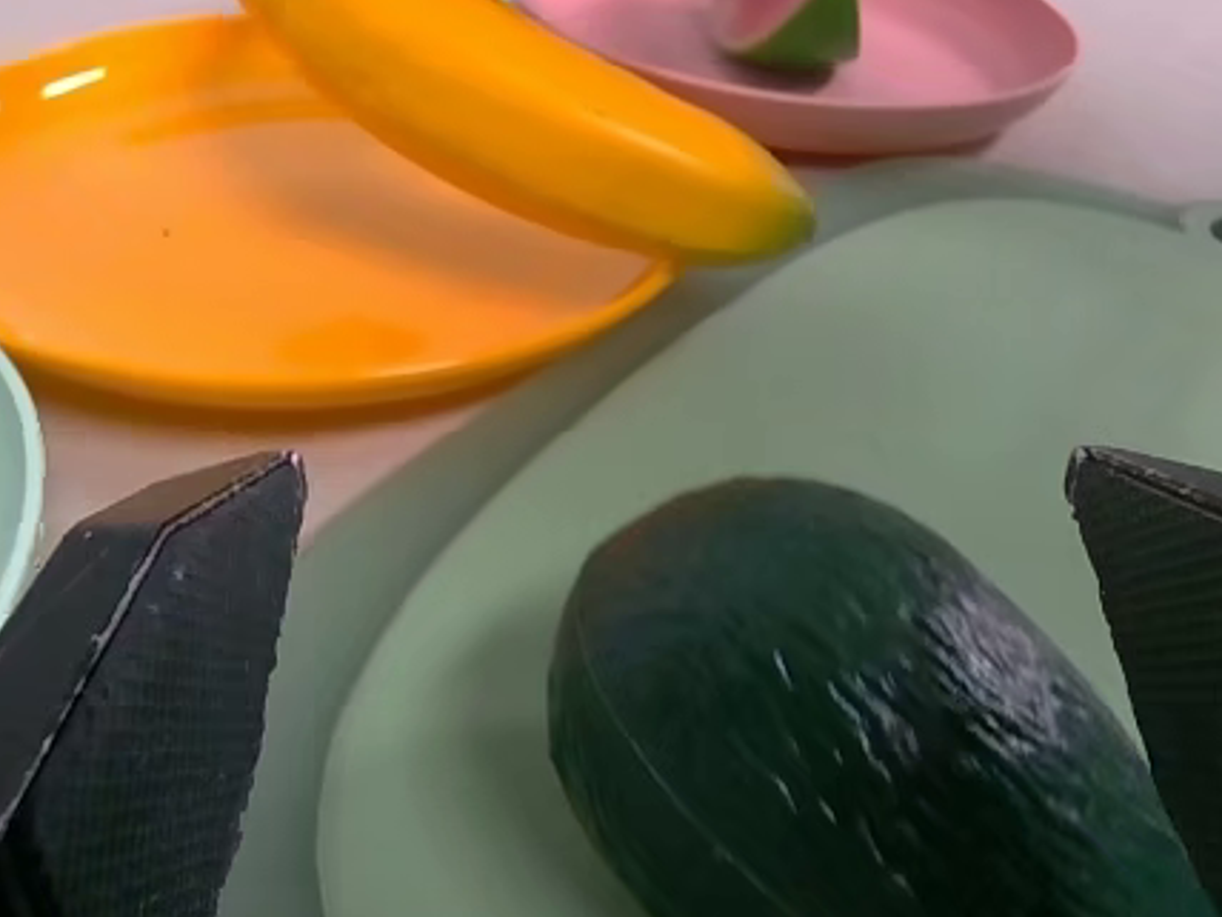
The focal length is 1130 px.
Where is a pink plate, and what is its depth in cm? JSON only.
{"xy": [966, 49], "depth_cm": 40.6}
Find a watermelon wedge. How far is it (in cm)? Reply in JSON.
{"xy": [789, 1], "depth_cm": 35.5}
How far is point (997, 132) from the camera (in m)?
0.360
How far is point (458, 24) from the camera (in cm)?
22.5
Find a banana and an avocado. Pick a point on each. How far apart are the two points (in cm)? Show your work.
Banana: pixel (526, 121), depth ≈ 22.4 cm
Avocado: pixel (846, 772), depth ≈ 10.5 cm
Difference across the image ≈ 9.7 cm
Depth difference = 22.4 - 10.5 = 11.9 cm
Straight-line distance = sqrt(difference across the image^2 + depth difference^2) = sqrt(9.7^2 + 11.9^2) = 15.4 cm
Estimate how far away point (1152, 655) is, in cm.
9.0
